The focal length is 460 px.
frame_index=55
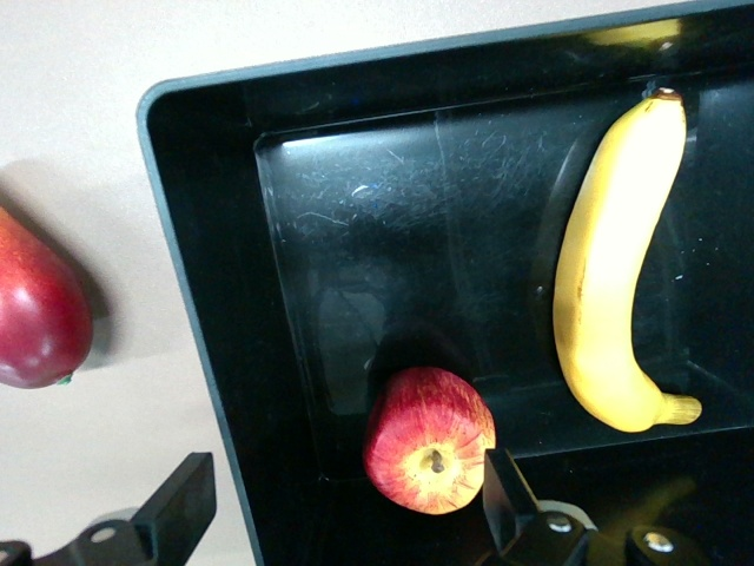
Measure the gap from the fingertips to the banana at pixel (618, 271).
162 mm
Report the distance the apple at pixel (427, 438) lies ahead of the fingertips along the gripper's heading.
56 mm
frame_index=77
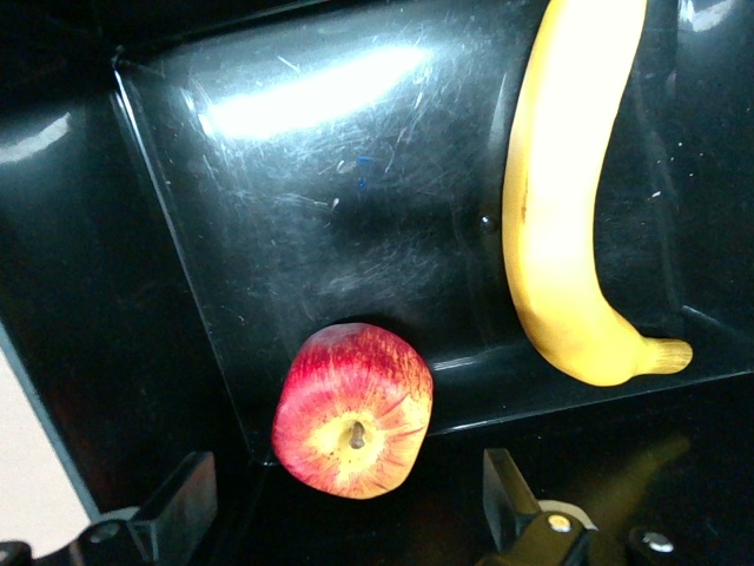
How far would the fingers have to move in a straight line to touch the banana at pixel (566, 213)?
128 mm
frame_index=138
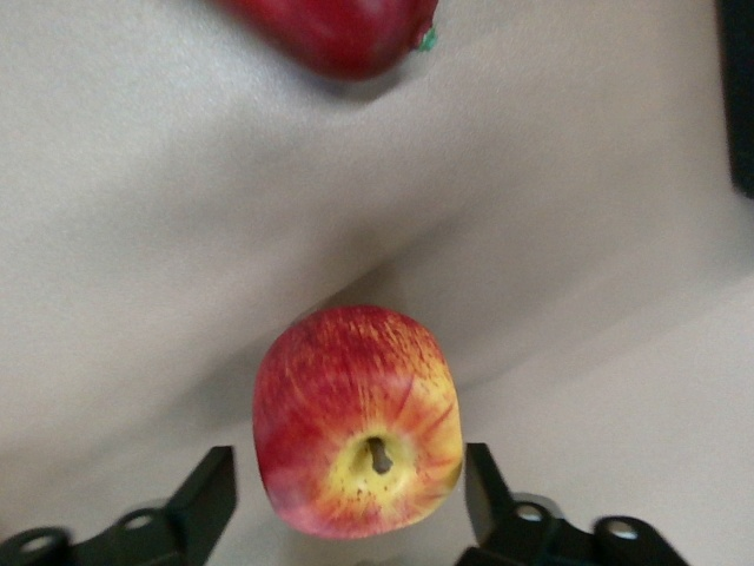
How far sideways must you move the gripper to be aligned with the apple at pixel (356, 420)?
4 mm to the right
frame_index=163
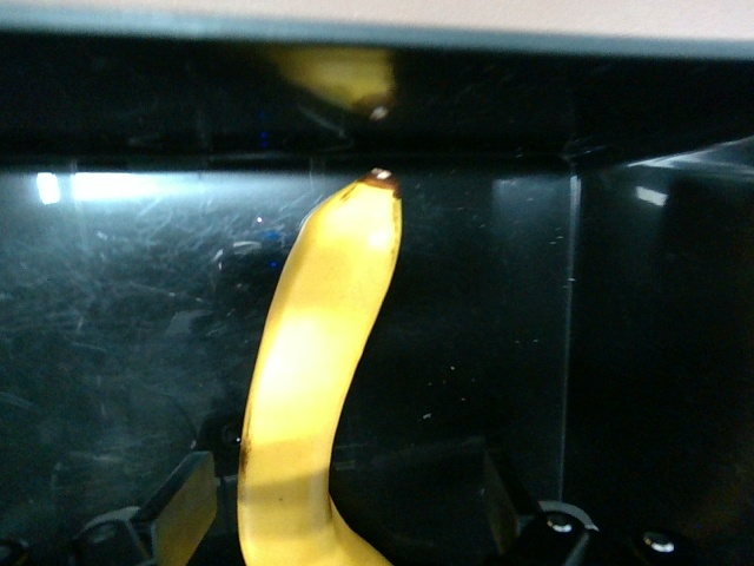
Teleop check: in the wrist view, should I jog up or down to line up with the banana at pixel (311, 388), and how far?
30 mm up
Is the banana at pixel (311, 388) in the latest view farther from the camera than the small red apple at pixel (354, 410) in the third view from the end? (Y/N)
N
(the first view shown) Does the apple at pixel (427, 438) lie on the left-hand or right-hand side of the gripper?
Right
